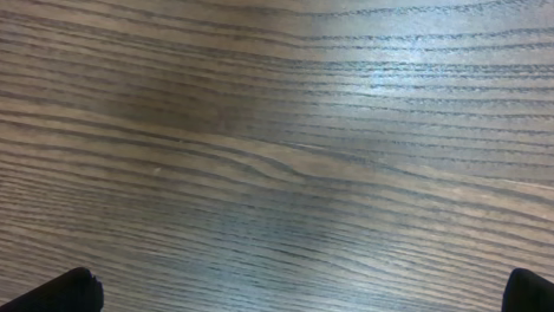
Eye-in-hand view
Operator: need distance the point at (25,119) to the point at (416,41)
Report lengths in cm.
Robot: ~19.3 centimeters
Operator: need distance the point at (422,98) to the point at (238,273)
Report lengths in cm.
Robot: ~13.0 centimeters
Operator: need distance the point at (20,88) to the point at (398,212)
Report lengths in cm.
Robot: ~19.6 centimeters
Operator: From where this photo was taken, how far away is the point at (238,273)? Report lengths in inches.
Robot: Around 8.2 inches.
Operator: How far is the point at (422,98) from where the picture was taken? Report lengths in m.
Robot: Approximately 0.175 meters.
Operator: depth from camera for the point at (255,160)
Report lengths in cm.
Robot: Estimated at 19.0 centimeters.
